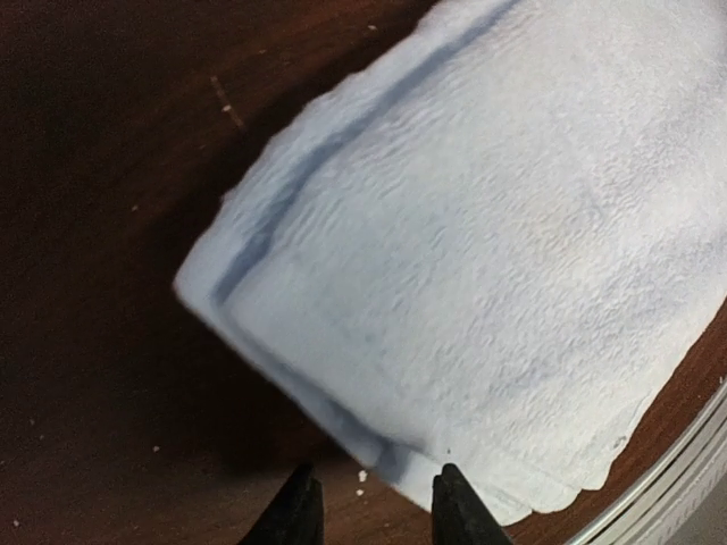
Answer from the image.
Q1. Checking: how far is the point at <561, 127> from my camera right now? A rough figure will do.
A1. 10 cm

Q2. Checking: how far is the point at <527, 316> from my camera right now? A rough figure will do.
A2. 10 cm

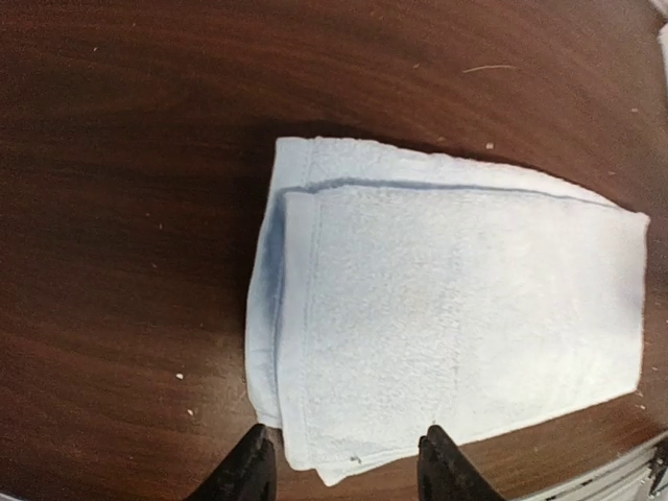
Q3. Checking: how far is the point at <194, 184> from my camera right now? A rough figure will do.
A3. 17 cm

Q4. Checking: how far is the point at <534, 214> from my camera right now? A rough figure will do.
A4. 22 cm

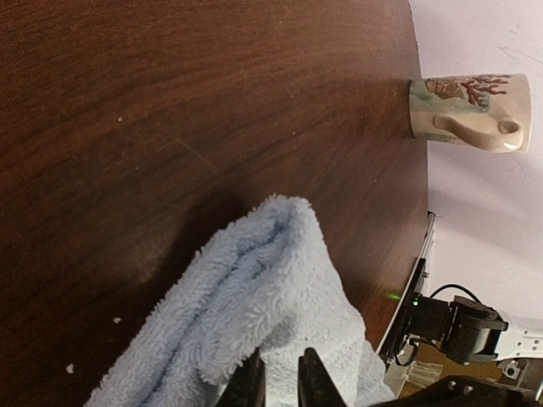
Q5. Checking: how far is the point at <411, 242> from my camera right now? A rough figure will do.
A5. 36 cm

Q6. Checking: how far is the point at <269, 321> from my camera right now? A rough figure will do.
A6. 8 cm

